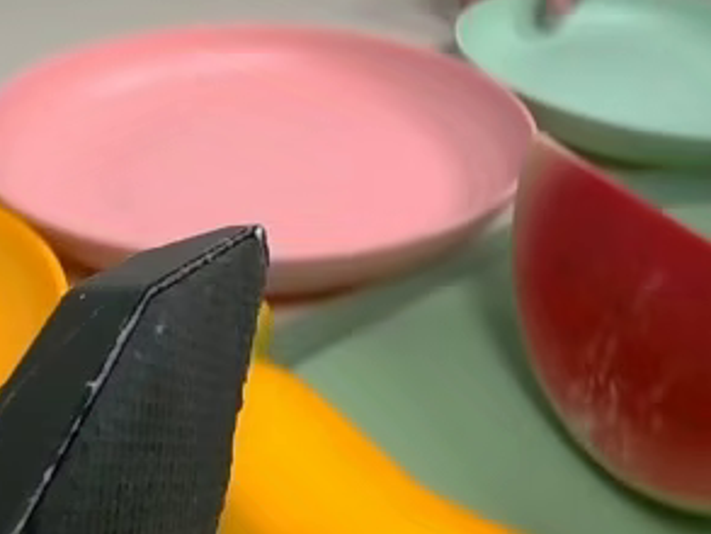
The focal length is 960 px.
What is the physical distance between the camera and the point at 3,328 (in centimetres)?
26.1

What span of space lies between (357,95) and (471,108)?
0.05 metres

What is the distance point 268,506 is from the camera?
0.17m

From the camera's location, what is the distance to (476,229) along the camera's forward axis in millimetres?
304

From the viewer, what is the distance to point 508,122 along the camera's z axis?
1.159 feet

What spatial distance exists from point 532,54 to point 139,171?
20.2 cm

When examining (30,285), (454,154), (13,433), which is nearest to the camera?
(13,433)

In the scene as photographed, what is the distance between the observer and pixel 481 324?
0.27 metres

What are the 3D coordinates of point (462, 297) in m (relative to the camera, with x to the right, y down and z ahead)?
(0.032, 0.009, 0.284)

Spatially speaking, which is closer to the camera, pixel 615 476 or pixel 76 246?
pixel 615 476

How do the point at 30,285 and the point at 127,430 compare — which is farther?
the point at 30,285

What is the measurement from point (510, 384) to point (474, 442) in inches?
0.96

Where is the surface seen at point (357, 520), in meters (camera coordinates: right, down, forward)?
(0.001, 0.043, 0.170)

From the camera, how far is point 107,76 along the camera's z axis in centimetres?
39.4

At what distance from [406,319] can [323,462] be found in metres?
0.10

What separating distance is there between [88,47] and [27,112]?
0.159ft

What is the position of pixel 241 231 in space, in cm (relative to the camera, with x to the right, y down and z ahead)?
(-1.1, -0.4, 9.9)

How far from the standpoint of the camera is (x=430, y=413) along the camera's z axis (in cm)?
24.3

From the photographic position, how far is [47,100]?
0.37 meters

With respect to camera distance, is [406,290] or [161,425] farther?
[406,290]

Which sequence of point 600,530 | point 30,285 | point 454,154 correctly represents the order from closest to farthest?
point 600,530 → point 30,285 → point 454,154

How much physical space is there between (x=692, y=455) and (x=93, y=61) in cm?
28.8

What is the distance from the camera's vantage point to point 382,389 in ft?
0.82
